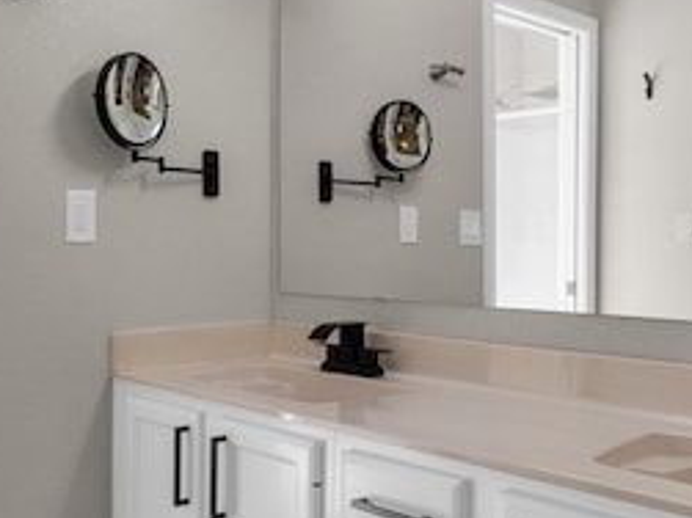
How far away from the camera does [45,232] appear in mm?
1952

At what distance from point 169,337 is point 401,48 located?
978mm

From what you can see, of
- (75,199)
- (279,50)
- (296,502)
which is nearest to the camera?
(296,502)

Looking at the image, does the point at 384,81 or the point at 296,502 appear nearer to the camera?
the point at 296,502

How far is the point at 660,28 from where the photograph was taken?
1.82 m

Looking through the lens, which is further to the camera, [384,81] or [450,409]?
[384,81]

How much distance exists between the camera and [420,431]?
1.58m

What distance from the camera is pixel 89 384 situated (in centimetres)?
207

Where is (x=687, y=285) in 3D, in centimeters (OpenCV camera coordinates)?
(64, 5, 180)

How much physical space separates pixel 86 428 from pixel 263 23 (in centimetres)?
128

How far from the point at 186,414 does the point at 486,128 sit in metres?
0.99

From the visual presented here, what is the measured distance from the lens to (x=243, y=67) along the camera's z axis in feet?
7.93

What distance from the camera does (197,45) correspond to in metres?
2.29

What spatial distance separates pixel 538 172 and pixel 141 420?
1.11 metres

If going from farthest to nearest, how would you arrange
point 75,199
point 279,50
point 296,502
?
1. point 279,50
2. point 75,199
3. point 296,502

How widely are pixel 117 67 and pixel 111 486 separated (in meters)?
1.09

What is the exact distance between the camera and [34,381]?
6.39 ft

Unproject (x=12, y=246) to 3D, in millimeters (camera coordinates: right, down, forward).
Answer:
(-800, -30, 1887)

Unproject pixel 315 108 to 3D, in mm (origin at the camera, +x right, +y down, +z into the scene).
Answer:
(-100, -431, 2403)

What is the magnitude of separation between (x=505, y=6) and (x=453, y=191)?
1.46ft

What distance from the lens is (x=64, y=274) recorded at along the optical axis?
2.00m

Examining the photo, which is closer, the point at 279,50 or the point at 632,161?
the point at 632,161

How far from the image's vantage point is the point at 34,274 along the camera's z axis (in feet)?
6.34
